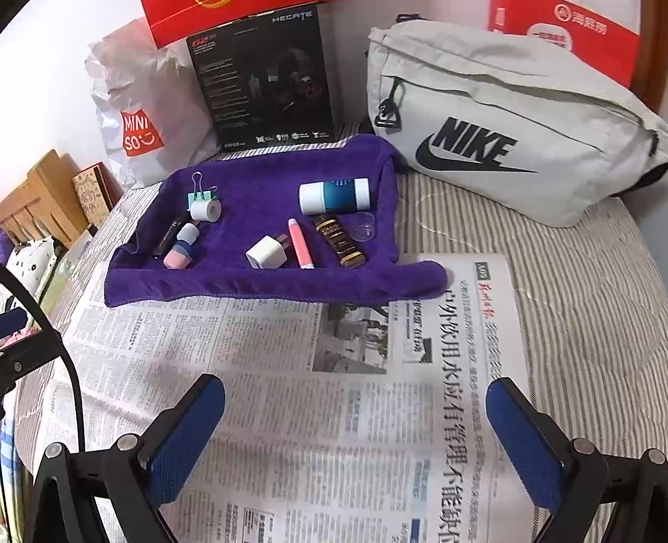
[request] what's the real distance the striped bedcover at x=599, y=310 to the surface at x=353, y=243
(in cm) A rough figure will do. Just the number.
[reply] 27
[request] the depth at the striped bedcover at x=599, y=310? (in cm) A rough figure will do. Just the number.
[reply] 22
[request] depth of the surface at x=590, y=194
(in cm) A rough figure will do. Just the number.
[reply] 24
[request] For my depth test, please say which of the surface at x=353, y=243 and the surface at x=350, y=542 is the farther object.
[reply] surface at x=353, y=243
